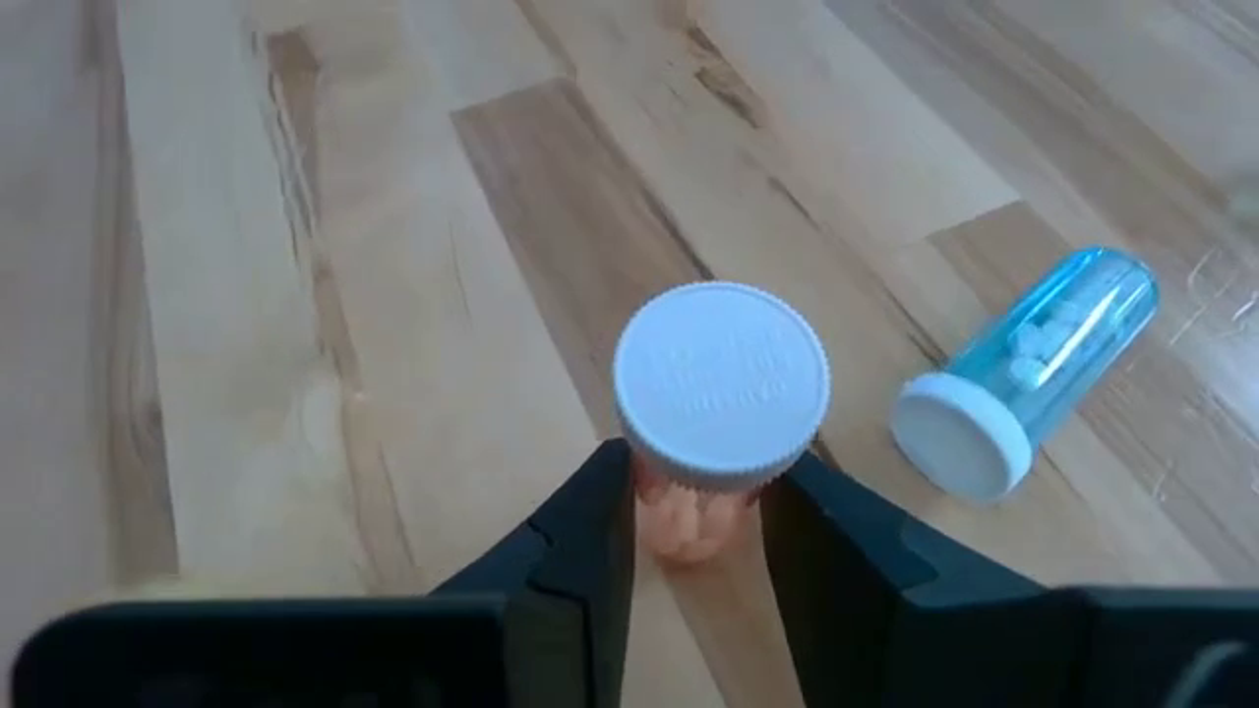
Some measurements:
1. Does the bottle at (976, 412) lie within pixel columns width / 2 to width?
Yes
2. Reading across the image the way English is read, which one comes earlier, the bottle at (976, 412) or the cap at (719, 362)?
The cap
3. Does the cap at (719, 362) miss out on being the less distant of it and the bottle at (976, 412) from the lens?
No
